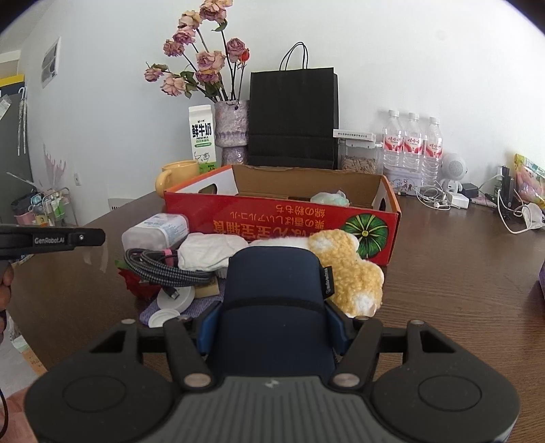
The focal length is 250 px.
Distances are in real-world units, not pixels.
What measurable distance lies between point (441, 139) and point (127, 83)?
4.221 feet

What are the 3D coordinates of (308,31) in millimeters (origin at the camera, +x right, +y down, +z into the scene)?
(111, -670, 573)

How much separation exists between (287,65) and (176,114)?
480mm

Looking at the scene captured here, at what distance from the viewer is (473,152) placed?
0.56 metres

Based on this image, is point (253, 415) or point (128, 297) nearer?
point (253, 415)

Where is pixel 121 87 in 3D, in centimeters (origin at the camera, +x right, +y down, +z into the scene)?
(-72.9, -76.3, 87.6)

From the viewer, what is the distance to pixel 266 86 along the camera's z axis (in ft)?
2.03

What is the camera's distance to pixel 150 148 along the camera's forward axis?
972mm

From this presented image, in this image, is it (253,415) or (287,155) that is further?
(287,155)

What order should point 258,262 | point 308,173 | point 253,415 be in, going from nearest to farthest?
1. point 253,415
2. point 258,262
3. point 308,173

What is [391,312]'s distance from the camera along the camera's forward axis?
0.22 m

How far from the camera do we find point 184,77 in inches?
24.85

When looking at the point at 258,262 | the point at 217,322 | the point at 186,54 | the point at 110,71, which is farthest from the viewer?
the point at 110,71

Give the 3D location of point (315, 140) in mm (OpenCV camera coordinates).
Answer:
(113, -285, 636)

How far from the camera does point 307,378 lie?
0.06 meters

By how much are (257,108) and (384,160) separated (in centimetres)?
39.3

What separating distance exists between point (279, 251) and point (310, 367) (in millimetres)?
70

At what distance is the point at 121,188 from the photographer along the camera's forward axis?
1.15m

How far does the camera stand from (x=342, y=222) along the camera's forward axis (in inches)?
11.15

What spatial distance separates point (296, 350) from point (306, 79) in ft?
2.26

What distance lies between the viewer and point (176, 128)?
88.6 centimetres

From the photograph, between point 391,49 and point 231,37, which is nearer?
point 391,49

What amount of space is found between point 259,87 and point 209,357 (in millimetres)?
730
